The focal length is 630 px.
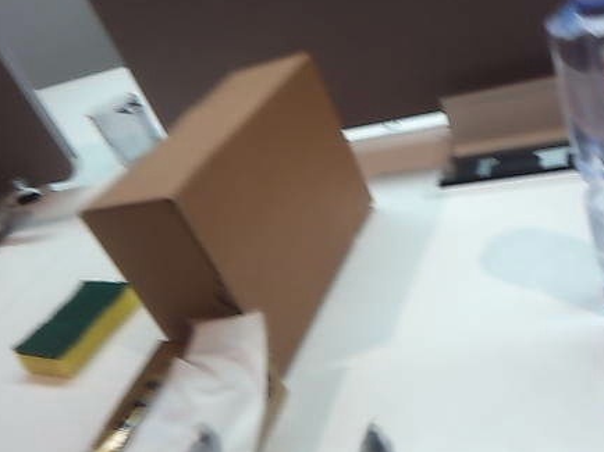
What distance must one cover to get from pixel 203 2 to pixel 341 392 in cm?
50.5

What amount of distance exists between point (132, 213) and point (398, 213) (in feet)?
0.937

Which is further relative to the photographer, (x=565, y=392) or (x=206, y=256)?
(x=206, y=256)

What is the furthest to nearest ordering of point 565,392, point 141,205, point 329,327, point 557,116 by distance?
point 557,116, point 329,327, point 141,205, point 565,392

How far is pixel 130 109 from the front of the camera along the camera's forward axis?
979 mm

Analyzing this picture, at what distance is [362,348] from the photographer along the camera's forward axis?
0.495 metres

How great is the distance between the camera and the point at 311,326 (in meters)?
0.542

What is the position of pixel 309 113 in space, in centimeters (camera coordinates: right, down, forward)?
(0.7, -10.2, 56.6)

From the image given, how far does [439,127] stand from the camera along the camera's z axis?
759mm

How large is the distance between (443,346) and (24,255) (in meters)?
0.674

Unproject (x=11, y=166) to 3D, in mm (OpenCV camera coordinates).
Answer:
(-469, -99, 1071)

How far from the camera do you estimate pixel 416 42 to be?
68.7 cm

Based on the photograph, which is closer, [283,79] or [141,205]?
[141,205]

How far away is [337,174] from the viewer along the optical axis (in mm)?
599

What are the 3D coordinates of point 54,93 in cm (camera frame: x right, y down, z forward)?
(-68.7, -37.1, 182.1)

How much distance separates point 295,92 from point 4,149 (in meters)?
0.681

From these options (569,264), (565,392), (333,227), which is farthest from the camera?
(333,227)

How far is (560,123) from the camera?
0.641m

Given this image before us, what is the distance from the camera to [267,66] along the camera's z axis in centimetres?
59.3

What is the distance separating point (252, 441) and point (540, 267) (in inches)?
9.92

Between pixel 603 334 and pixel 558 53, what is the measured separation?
19.5 centimetres

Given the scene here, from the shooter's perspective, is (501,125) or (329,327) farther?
(501,125)

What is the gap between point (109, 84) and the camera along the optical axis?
1.656 meters
